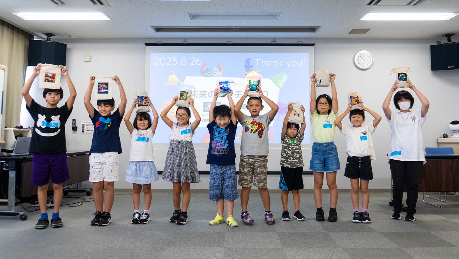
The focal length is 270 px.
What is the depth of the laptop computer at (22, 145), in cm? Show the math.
Edges: (12, 154), (30, 137)
True span ≈ 32.9 cm
Span in pixels = sqrt((30 - 12)^2 + (154 - 137)^2) = 25 px
Distance from the camera = focal length * true span / span in pixels = 270 * 32.9 / 25 = 355.3 cm
